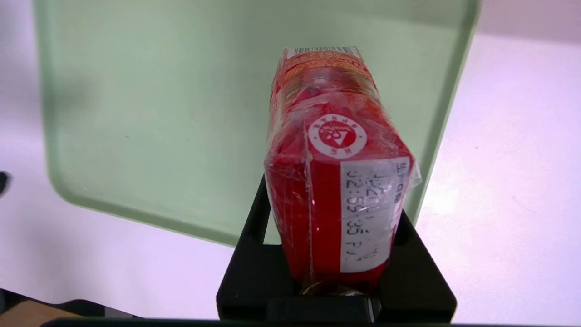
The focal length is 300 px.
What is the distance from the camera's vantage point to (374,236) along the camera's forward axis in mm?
63

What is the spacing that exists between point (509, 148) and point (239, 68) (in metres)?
0.23

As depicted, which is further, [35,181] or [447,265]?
[35,181]

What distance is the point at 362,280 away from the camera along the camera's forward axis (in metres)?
0.07

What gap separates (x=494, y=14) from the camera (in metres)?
0.22

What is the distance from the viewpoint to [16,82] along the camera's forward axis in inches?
12.37

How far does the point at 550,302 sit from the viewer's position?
0.852 ft

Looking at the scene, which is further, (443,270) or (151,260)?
(151,260)

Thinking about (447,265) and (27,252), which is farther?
(27,252)

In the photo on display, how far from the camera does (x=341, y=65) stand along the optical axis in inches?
3.60

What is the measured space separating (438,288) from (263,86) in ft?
0.73

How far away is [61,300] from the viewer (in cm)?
38.6

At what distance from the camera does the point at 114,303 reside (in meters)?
0.37

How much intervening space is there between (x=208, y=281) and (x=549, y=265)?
0.33m

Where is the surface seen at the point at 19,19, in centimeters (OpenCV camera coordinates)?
(-27.6, -14.7, 29.5)

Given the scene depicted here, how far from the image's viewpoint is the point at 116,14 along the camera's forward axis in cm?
27.1

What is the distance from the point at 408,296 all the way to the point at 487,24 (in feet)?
0.77

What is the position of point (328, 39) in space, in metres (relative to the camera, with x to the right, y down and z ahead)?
(0.029, -0.104, 0.241)

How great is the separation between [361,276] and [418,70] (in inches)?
8.38

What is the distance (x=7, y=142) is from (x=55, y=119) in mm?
80

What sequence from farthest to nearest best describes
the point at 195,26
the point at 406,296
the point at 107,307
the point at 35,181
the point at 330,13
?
the point at 107,307
the point at 35,181
the point at 195,26
the point at 330,13
the point at 406,296

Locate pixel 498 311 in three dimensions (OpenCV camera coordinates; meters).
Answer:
(0.191, 0.136, 0.271)

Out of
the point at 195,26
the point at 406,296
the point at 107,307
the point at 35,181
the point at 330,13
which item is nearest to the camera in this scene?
the point at 406,296
